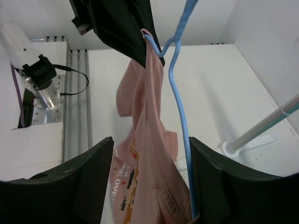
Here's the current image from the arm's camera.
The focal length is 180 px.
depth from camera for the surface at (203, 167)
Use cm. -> 10.5cm
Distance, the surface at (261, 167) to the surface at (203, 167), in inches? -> 22.1in
